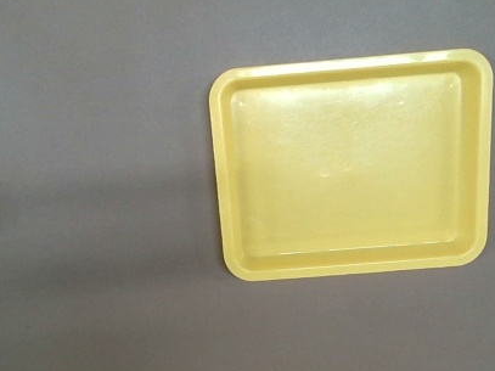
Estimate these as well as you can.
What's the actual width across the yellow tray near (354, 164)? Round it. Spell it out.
thirty-three centimetres
